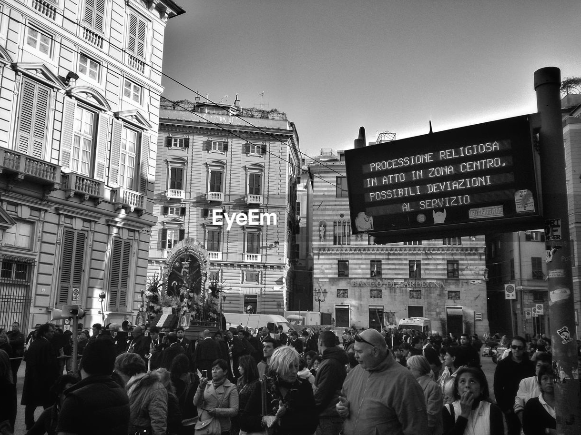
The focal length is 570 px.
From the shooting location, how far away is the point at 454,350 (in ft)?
28.7

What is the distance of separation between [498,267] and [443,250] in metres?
8.82

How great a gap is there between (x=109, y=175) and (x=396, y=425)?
22.4 m

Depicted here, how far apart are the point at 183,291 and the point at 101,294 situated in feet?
50.5

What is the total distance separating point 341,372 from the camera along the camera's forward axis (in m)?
6.74

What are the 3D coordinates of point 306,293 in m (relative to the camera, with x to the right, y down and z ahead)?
(1.77, 8.37, 61.85)

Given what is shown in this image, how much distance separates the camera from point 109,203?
2482cm

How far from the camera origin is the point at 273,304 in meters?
52.3

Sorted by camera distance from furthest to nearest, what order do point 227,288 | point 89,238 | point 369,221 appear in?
1. point 227,288
2. point 89,238
3. point 369,221

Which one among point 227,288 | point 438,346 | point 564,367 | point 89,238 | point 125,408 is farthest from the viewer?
point 227,288

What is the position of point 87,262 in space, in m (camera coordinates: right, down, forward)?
(-8.53, 1.90, 23.76)

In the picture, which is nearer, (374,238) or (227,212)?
(374,238)

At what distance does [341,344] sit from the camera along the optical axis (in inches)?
1189

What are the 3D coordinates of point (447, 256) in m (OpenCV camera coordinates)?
(14.73, 3.65, 53.16)

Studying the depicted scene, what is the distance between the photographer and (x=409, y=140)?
8375 mm

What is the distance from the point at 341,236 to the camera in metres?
55.1

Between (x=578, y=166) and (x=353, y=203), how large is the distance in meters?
37.4

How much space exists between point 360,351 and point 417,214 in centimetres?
372

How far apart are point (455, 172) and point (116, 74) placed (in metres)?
21.2

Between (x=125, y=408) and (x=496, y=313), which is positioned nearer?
(x=125, y=408)

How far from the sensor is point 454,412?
610 cm

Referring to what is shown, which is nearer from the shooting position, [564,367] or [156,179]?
[564,367]

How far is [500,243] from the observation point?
58.2 meters
